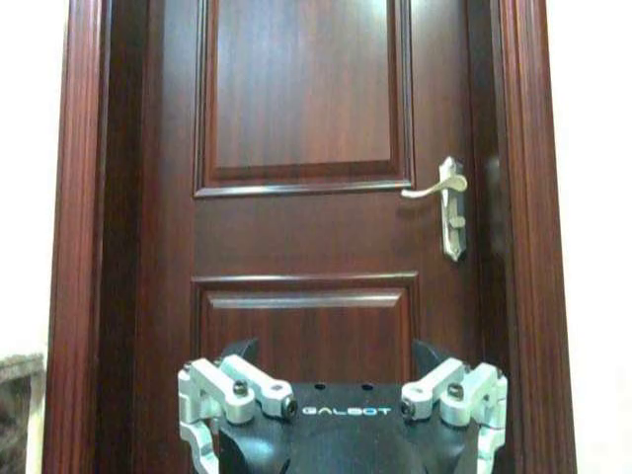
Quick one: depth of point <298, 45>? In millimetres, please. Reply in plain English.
The camera sees point <298, 45> at a depth of 677mm.

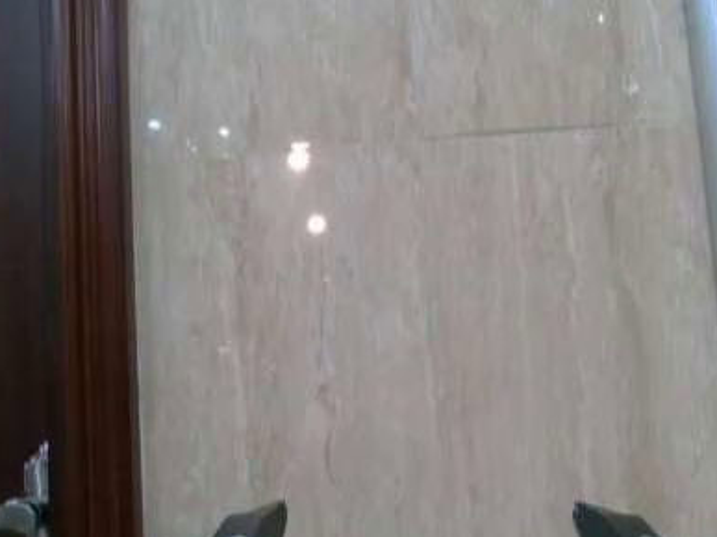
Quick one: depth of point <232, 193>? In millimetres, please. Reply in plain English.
The camera sees point <232, 193> at a depth of 536mm.

